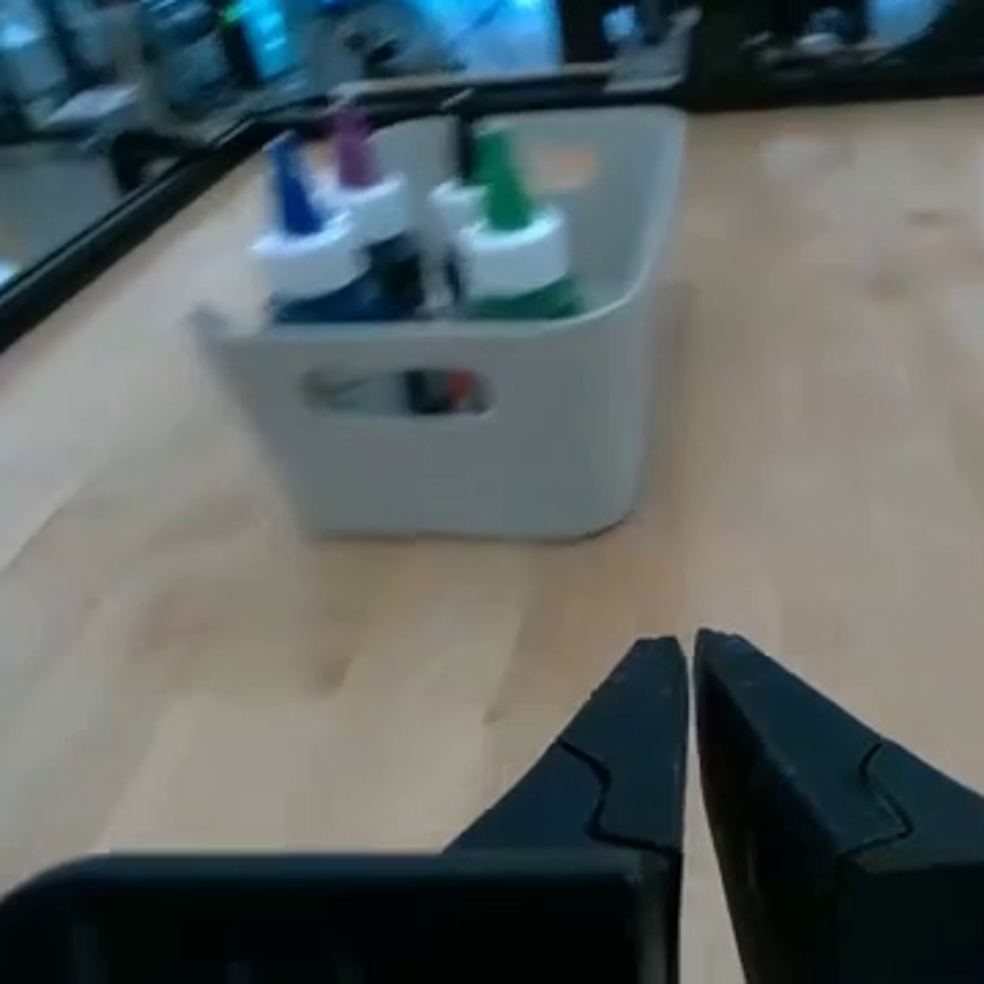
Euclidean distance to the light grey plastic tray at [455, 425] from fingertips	6in
